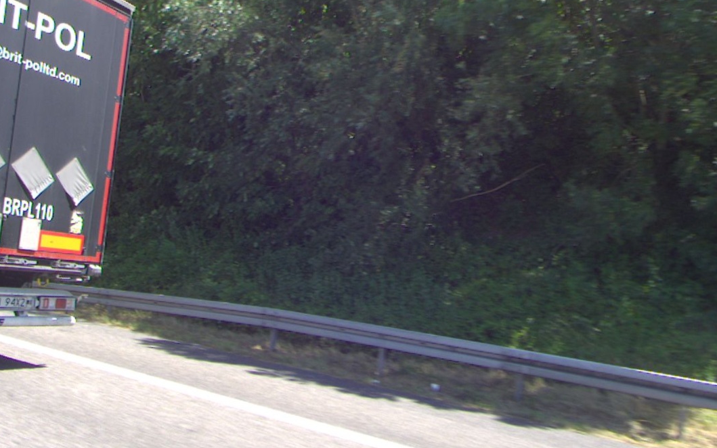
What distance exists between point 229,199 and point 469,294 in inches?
263

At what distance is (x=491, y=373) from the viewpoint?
11.0 metres

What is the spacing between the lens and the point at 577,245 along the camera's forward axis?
14799 mm

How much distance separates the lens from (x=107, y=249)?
608cm

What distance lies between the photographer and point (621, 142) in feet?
39.6

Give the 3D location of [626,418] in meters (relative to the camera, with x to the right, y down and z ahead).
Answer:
(3.56, 2.51, 9.01)

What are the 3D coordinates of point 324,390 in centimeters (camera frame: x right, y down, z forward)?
(-43, 201, 825)

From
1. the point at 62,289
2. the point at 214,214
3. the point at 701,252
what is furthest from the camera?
the point at 214,214

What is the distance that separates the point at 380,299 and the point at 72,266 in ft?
25.1

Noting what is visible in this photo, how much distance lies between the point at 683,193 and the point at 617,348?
14.4ft

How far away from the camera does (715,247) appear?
1246cm

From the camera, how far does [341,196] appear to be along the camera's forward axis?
15587 millimetres

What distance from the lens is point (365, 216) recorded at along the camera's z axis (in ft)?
47.8

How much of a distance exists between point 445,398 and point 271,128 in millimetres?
8081

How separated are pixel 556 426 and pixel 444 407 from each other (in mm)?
1344

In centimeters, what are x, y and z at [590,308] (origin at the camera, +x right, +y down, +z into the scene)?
(407, 145, 1199)

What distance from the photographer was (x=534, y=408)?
913 cm

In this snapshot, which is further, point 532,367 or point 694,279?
point 694,279

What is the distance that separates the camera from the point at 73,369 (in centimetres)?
733

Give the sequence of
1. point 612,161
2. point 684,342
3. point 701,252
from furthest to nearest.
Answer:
point 612,161
point 701,252
point 684,342

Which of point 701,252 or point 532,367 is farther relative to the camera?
point 701,252

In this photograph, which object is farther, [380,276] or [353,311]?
[380,276]

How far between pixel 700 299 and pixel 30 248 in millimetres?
10881
